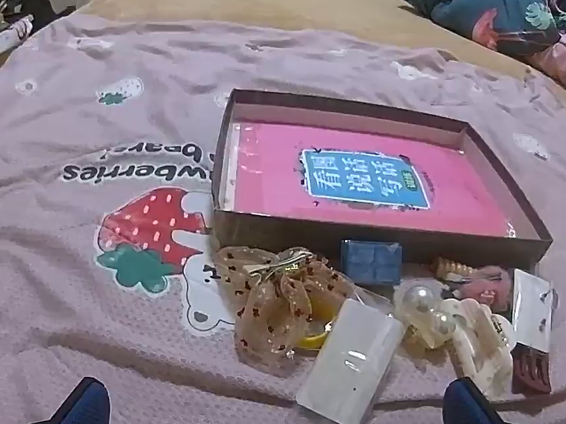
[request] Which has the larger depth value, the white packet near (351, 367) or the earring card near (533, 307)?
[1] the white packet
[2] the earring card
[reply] [2]
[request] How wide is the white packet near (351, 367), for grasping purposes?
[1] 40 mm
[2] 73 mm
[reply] [1]
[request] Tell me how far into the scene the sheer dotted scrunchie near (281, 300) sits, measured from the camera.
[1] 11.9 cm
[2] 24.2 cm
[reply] [2]
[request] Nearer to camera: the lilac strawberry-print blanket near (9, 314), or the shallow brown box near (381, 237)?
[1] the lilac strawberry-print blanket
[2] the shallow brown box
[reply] [1]
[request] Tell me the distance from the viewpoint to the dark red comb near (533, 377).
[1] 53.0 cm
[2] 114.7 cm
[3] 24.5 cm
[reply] [3]
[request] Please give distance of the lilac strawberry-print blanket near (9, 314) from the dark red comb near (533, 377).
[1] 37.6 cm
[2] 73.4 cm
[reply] [1]
